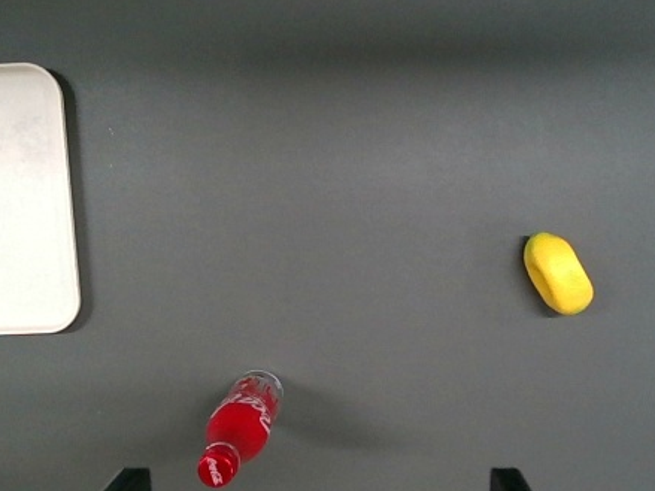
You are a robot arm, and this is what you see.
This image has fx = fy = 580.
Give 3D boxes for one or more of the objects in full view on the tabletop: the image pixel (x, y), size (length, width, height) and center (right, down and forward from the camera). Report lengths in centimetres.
1. red soda bottle: [237, 430]; [4.8, 3.9, 19.1]; [-7.1, 15.0, 50.4] cm
2. yellow toy: [552, 264]; [8.5, 4.4, 5.0]; [22.2, 2.8, 55.9] cm

